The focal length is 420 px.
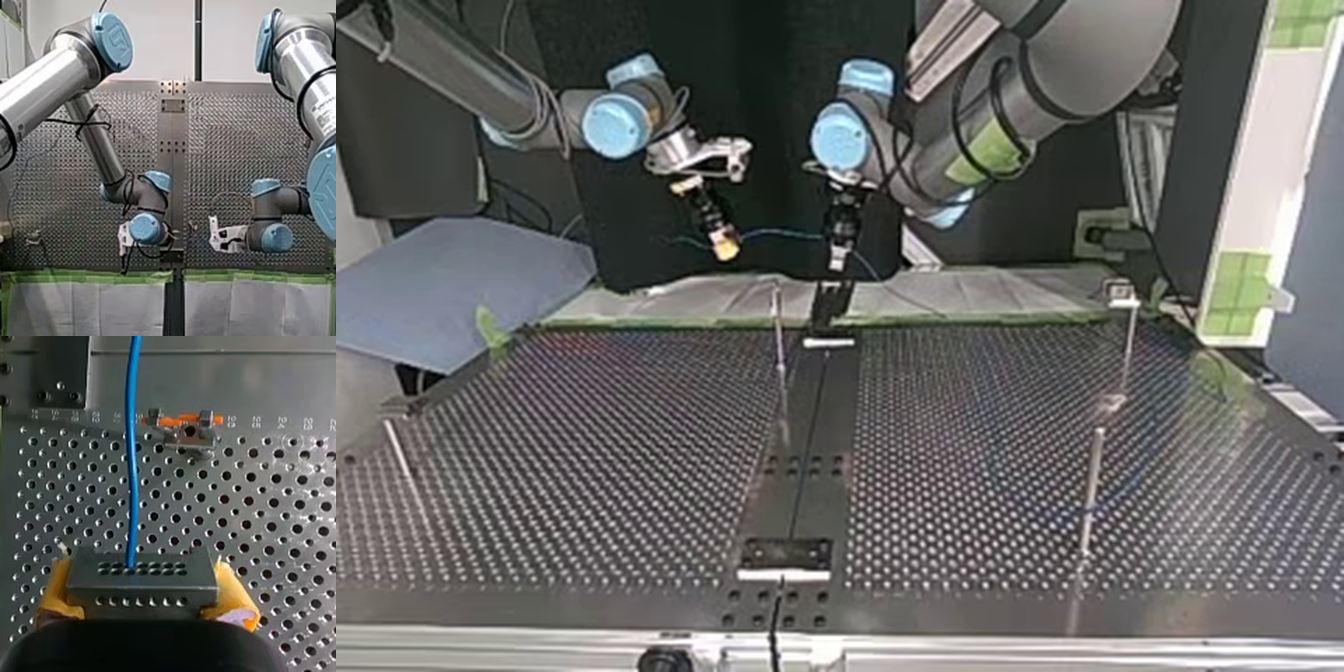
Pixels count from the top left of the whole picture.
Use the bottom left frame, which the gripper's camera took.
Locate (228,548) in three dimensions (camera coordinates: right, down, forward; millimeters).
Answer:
(52, 38, 366)

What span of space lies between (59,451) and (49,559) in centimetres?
10.2

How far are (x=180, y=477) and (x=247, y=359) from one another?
112 mm

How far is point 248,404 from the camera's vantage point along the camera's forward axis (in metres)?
0.360

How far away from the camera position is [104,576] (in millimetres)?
116

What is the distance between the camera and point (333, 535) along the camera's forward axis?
13.93 inches

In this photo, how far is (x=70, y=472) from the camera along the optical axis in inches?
15.14

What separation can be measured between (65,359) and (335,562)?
0.290 metres

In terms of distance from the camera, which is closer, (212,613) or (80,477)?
(212,613)

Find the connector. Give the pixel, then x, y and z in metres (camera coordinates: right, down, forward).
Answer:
[141, 581], at (-0.007, 0.021, 0.114)

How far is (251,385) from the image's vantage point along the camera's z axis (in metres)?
0.359

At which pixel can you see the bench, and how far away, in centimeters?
(328, 546), 35.5 centimeters

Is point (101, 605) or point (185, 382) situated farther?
point (185, 382)

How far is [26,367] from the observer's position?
0.386m

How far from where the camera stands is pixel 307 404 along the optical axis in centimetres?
35.3

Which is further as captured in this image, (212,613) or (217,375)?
(217,375)

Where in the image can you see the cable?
(135, 476)

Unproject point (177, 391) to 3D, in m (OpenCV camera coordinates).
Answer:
(0.008, -0.097, 0.368)

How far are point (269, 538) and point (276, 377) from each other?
0.132 meters

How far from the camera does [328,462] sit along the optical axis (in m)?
0.352
